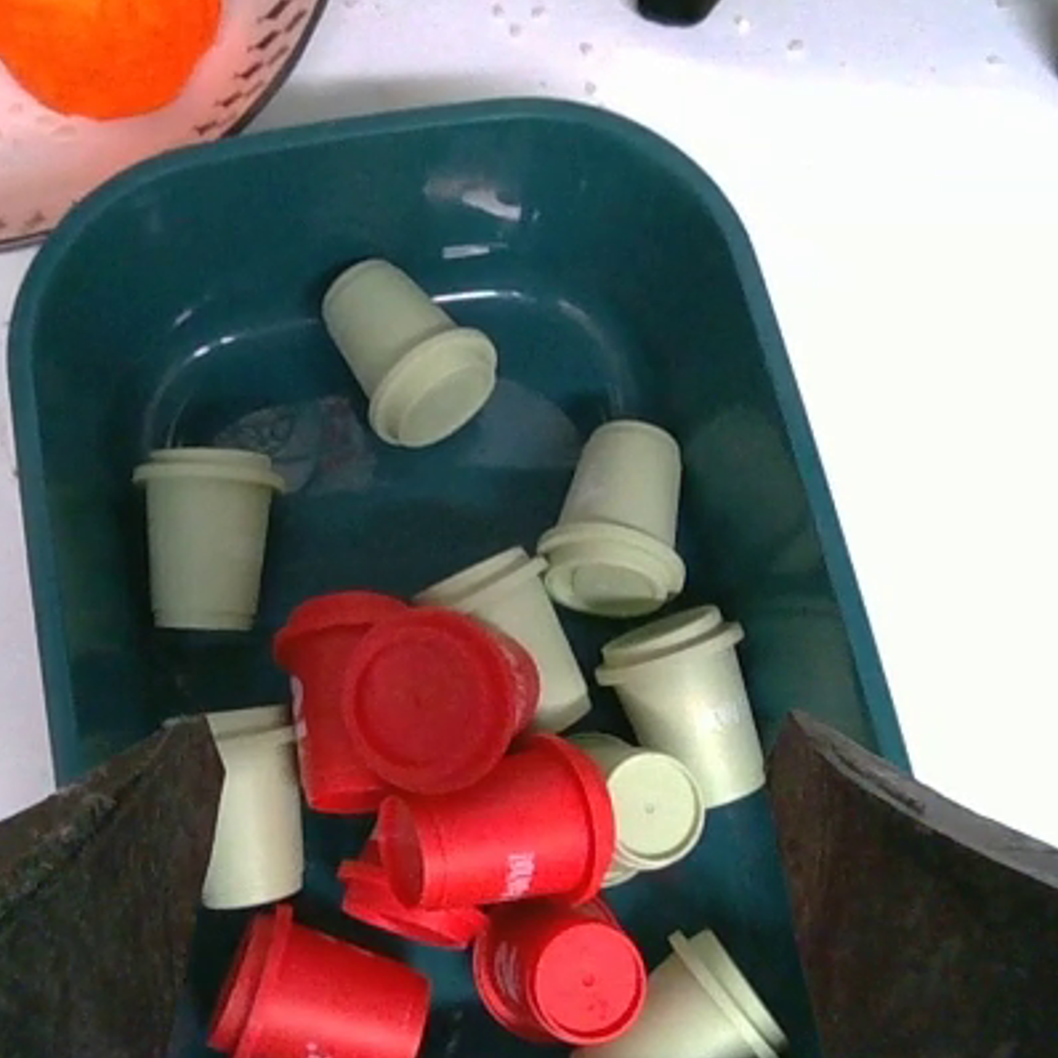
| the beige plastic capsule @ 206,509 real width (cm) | 2.8 |
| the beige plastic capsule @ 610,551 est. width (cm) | 2.8 |
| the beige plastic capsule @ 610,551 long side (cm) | 4.9 |
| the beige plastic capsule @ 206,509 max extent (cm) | 4.2 |
